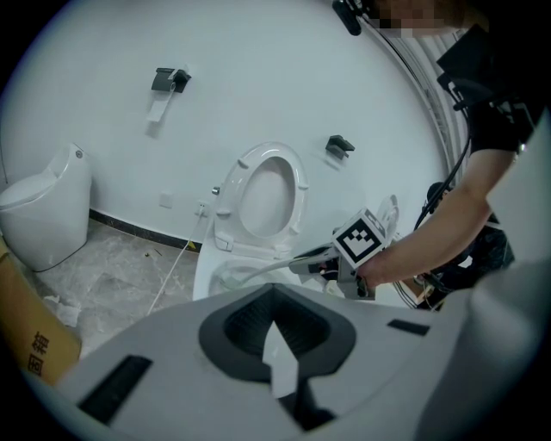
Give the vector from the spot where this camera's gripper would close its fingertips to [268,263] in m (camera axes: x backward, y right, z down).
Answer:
(-0.397, -0.035, 0.123)

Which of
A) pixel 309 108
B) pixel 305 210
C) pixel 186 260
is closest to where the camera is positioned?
pixel 305 210

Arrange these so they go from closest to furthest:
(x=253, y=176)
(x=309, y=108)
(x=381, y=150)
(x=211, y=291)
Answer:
(x=211, y=291)
(x=253, y=176)
(x=309, y=108)
(x=381, y=150)

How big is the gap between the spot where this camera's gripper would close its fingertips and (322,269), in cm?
14.8

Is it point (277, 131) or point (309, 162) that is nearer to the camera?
point (277, 131)

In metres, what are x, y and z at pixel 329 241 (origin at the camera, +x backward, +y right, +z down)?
(-1.163, 0.514, 0.202)

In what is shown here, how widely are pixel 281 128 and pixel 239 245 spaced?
2.346 ft

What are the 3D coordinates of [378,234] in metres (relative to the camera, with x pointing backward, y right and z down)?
(-0.162, 0.153, 0.021)

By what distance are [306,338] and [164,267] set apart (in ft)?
3.136

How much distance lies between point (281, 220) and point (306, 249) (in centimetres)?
69.0

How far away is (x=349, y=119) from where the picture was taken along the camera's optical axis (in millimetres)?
748

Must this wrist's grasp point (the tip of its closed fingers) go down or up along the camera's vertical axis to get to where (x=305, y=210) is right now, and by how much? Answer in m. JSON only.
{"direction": "up", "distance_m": 0.095}

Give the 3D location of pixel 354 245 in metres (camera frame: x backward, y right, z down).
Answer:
(-0.179, 0.122, 0.038)

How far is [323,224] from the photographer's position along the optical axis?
42.01 inches

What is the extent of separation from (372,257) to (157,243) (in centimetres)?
120.5

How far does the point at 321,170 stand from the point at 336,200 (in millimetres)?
286

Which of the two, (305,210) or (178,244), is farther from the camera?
(178,244)

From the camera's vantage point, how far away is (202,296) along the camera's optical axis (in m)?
0.268

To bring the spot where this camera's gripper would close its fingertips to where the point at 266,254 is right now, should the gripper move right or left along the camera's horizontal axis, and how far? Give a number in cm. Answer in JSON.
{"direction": "left", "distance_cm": 4.2}

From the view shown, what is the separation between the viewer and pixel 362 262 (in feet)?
0.564

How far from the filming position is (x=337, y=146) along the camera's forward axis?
0.745 m

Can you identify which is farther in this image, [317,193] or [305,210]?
[317,193]

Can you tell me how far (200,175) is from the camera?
0.696m

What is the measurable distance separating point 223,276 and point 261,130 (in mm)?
791

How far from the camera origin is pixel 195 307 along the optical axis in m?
0.063

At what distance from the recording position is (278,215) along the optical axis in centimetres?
56.3

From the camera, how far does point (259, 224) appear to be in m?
0.550
